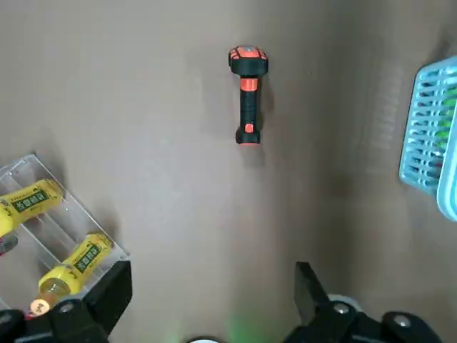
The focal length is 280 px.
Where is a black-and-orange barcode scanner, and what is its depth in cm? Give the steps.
Location: (248, 62)
Edge pixels: (248, 46), (248, 144)
Size in pixels = 144 - 46 = 98 px
Real size ≈ 18.5 cm
Depth = focal length * real size / size in pixels = 280 * 18.5 / 98 = 52.9 cm
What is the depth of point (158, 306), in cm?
68.5
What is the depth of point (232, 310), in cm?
69.7
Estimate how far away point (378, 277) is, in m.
0.695
